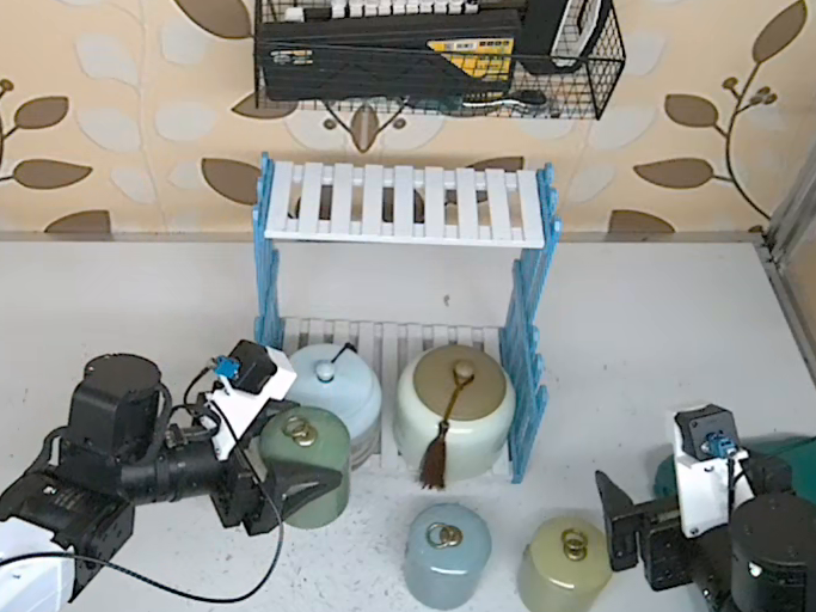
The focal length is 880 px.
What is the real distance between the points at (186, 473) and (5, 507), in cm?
14.6
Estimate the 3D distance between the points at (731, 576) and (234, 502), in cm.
35.3
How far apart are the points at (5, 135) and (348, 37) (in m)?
0.52
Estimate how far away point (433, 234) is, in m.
0.85
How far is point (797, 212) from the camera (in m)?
1.19
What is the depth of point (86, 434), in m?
0.63
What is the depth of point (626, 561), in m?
0.67
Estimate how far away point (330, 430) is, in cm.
76.9
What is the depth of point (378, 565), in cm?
93.3
